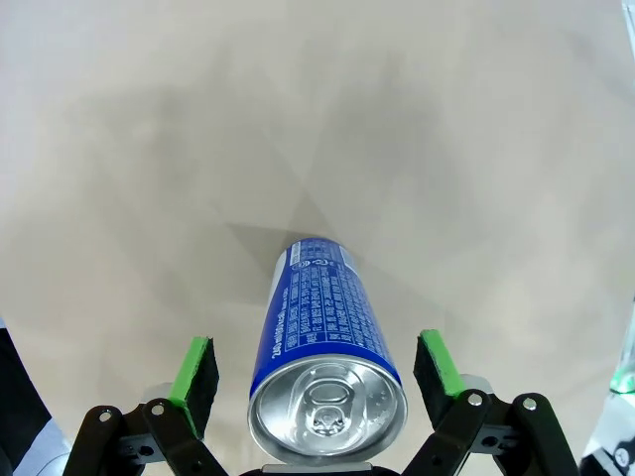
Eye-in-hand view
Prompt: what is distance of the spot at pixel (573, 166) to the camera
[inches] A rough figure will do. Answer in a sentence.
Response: The range from the camera to the spot at pixel (573, 166) is 8 in.

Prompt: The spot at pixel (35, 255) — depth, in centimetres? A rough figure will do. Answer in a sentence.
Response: The spot at pixel (35, 255) has a depth from the camera of 22 cm.

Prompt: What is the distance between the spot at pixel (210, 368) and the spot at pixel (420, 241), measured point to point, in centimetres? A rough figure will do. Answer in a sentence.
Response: Going straight from the spot at pixel (210, 368) to the spot at pixel (420, 241) covers 15 cm.

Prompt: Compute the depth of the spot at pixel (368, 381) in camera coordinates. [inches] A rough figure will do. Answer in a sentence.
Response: Seen from the camera, the spot at pixel (368, 381) lies at a depth of 4 in.

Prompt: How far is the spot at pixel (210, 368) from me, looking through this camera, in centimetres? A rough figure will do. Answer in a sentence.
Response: The spot at pixel (210, 368) sits 13 cm from the camera.

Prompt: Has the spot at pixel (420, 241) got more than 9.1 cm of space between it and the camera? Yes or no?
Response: yes

